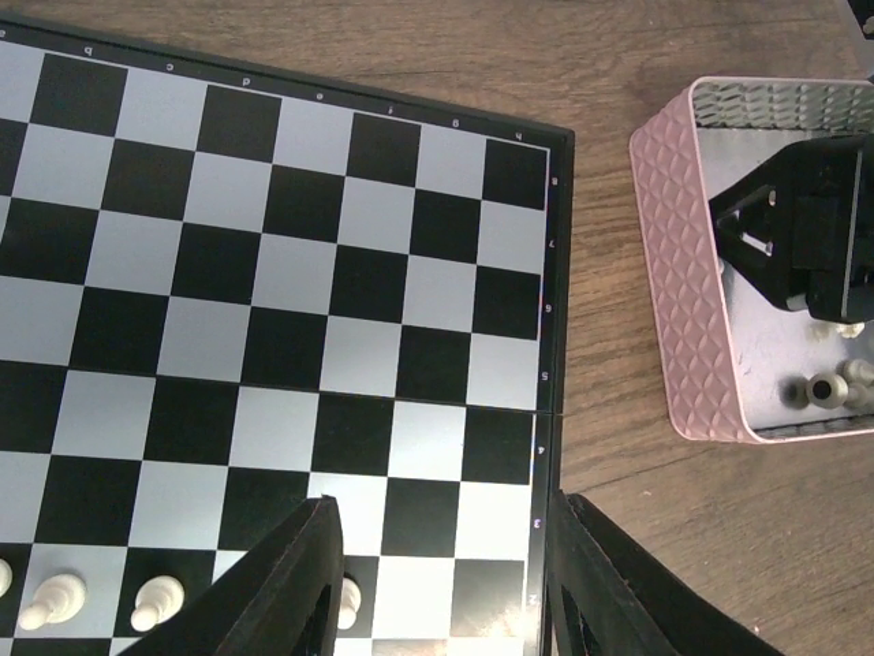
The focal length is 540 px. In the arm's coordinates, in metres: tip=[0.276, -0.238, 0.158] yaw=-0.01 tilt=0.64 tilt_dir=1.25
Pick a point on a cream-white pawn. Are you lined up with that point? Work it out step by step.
Cream-white pawn: pixel (59, 597)
Spot straight below the gripper: (375, 471)
Error right in the image ≈ -0.110 m
Error up in the image ≈ -0.039 m
Image right, in the arm's axes = (cos(yaw), sin(yaw)) = (cos(-0.01), sin(-0.01)) = (1.000, -0.010)
Image up, in the arm's axes = (-sin(yaw), cos(yaw)) = (0.010, 1.000)
Move = error right * image right + error up * image up = -0.110 * (1.000, -0.010) + (-0.039) * (0.010, 1.000) = (-0.110, -0.038) m
Goal = tip + move = (0.276, -0.238) + (-0.110, -0.038) = (0.166, -0.276) m
Distance to move = sqrt((-0.110)^2 + (-0.038)^2) = 0.116 m
Lined up (within 0.02 m)? 0.116 >= 0.02, so no
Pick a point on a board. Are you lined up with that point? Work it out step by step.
Board: pixel (283, 286)
Spot straight below the gripper: (375, 471)
Error right in the image ≈ -0.039 m
Error up in the image ≈ 0.077 m
Image right, in the arm's axes = (cos(yaw), sin(yaw)) = (cos(-0.01), sin(-0.01)) = (1.000, -0.010)
Image up, in the arm's axes = (-sin(yaw), cos(yaw)) = (0.010, 1.000)
Move = error right * image right + error up * image up = -0.039 * (1.000, -0.010) + 0.077 * (0.010, 1.000) = (-0.038, 0.077) m
Goal = tip + move = (0.276, -0.238) + (-0.038, 0.077) = (0.238, -0.161) m
Distance to move = sqrt((-0.038)^2 + 0.077^2) = 0.086 m
Lined up (within 0.02 m)? 0.086 >= 0.02, so no
